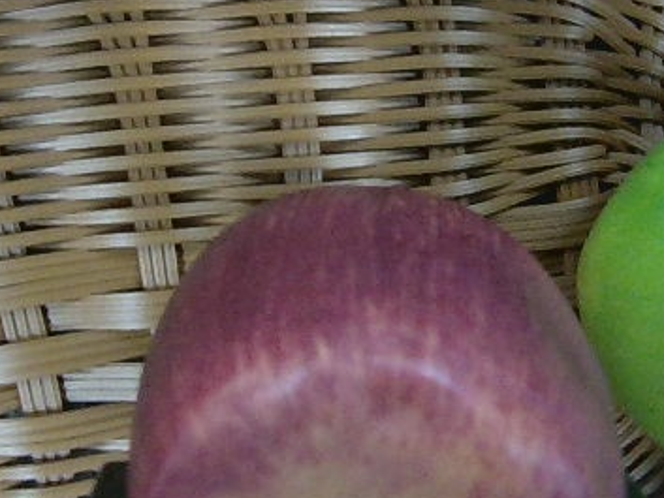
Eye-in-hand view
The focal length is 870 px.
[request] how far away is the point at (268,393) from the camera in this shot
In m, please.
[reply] Depth: 0.115 metres.
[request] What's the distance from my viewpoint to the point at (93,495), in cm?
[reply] Roughly 13.9 centimetres from the viewpoint.
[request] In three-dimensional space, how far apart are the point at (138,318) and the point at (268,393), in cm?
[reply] I get 8.2 centimetres.
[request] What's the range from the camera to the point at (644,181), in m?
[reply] About 0.184 metres from the camera.
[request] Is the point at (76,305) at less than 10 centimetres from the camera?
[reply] no
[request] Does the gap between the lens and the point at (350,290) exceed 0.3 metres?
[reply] no
